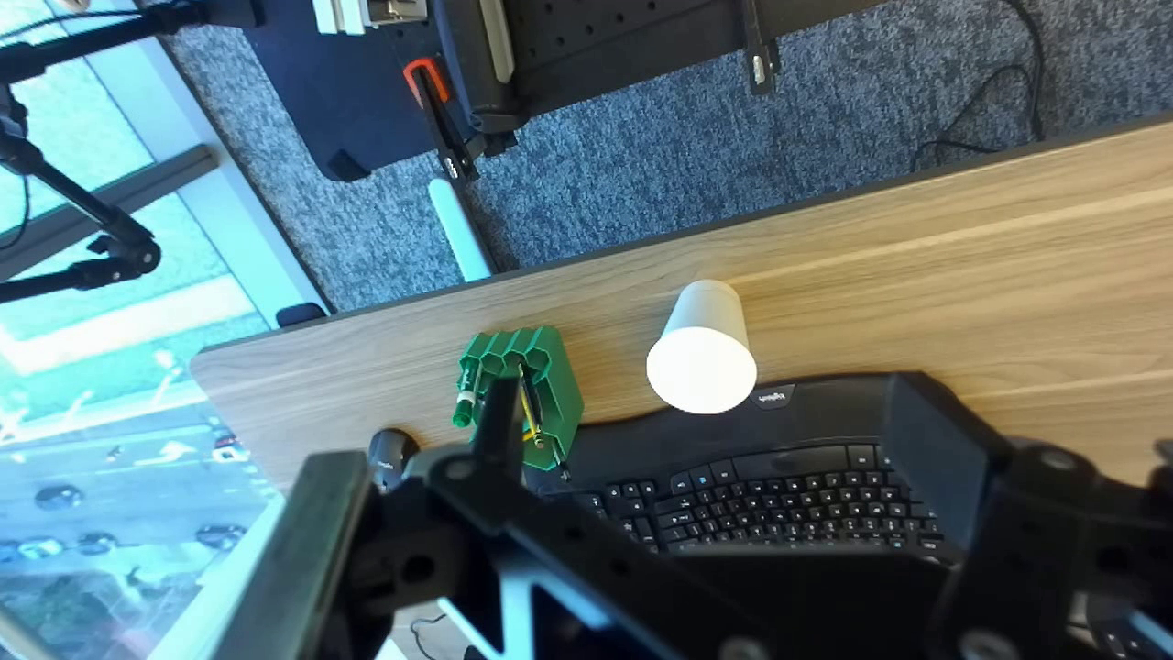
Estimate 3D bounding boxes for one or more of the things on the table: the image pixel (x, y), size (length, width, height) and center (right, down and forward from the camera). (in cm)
1. white paper cup: [702, 361], [8.7, 7.8, 10.8], [10.6, 0.3, 59.8] cm

